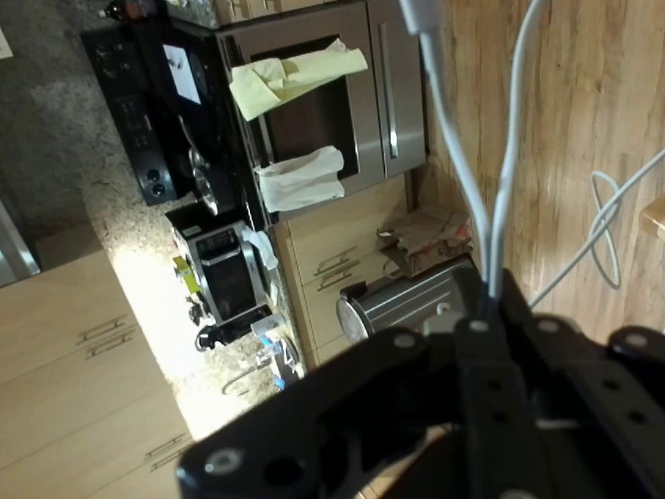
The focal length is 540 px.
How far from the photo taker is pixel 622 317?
1916 mm

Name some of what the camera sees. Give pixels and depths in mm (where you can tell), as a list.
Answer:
- cable [515,98]
- white connector [421,10]: 140 mm
- bin [400,298]: 2414 mm

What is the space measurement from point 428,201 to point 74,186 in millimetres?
1596

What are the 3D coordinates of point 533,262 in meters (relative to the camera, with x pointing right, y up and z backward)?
(0.856, -0.054, -2.215)

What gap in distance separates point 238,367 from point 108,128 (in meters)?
1.48

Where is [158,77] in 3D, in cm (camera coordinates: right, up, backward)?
(-70.5, 70.6, -230.3)

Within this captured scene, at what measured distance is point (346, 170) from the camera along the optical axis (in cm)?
231.2

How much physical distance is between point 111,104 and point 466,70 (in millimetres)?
1436

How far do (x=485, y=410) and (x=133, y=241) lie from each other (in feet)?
8.90

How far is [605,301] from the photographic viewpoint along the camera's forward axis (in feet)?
6.41

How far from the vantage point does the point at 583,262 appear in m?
1.97

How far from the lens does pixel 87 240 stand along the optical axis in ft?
7.80

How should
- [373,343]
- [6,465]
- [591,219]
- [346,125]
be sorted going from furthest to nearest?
1. [6,465]
2. [346,125]
3. [591,219]
4. [373,343]

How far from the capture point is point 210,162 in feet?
7.09

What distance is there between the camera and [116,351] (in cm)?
250.1

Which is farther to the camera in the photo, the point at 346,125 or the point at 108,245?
the point at 108,245

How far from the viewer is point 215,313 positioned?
2.57 meters

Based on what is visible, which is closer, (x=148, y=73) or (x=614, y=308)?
(x=614, y=308)
